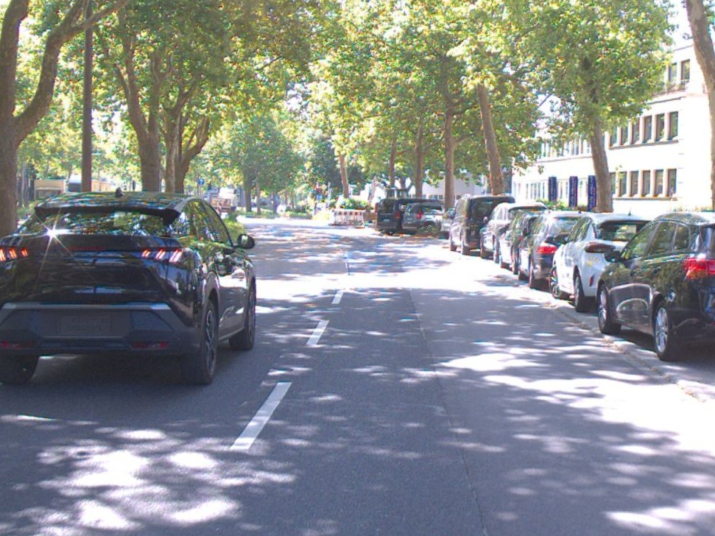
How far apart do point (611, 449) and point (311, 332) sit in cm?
768

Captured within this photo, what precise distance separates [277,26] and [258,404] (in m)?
50.9

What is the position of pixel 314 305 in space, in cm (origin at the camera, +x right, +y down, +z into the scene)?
(-68, 56, 1893)

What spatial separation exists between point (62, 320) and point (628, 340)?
6.70 m

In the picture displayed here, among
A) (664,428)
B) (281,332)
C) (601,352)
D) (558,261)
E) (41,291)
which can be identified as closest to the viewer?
(664,428)

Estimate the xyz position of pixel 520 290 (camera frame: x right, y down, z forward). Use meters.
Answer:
(3.09, 0.41, 22.38)

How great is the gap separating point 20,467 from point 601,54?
27.0 meters

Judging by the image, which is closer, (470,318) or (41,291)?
(41,291)

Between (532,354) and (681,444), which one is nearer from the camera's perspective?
(681,444)

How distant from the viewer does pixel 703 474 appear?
663 cm

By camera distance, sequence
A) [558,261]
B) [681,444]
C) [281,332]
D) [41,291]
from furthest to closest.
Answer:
[558,261]
[281,332]
[41,291]
[681,444]

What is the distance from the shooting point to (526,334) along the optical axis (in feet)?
47.0

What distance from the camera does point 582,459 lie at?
704cm

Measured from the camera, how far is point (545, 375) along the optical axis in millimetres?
10711

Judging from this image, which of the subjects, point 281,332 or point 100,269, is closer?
point 100,269

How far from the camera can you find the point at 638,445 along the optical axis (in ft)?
24.3

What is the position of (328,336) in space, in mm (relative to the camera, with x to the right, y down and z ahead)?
(-342, 780, 14360)

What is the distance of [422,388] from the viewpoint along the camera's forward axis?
10001 mm

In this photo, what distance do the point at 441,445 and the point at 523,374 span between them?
11.5 feet

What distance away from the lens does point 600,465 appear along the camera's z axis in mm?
6893

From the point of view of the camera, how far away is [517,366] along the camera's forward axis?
446 inches

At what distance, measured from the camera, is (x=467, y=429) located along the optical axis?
8088 millimetres

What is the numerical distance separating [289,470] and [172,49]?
1555 inches
